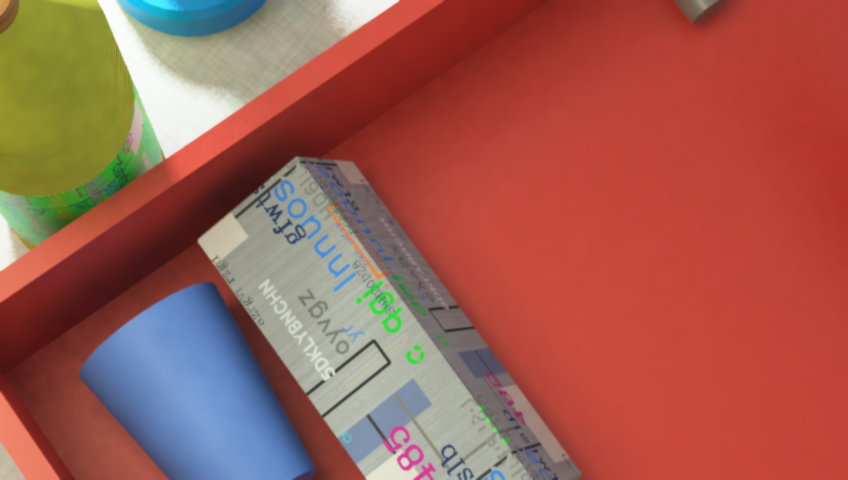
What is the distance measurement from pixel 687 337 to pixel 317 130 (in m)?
0.219

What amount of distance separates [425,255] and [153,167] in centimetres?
17.4

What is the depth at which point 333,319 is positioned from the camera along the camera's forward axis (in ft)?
3.659

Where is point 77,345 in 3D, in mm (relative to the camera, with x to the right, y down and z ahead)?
(-179, 54, 1199)

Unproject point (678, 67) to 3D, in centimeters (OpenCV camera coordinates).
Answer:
(13.5, -9.2, 123.2)

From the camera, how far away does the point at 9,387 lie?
116.8 cm

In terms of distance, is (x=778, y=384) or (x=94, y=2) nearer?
(x=94, y=2)

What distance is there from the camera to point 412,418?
1.103m

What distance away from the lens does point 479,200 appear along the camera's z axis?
1216mm

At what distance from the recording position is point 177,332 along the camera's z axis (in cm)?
112.0

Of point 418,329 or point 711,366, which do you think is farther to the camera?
point 711,366

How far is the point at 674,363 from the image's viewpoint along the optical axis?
3.922 feet

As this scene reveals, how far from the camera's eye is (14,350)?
116.9 centimetres

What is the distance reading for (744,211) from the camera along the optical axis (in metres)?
1.214

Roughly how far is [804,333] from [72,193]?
0.388 meters

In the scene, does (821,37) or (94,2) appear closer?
(94,2)

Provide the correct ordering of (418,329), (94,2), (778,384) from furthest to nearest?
(778,384), (418,329), (94,2)

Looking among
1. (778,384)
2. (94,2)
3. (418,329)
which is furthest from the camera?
(778,384)

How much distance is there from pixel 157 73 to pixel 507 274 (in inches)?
8.49

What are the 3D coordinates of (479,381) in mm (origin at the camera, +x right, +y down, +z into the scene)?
(27, 68, 1119)

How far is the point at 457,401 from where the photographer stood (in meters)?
1.096

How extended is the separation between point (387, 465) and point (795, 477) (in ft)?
0.722
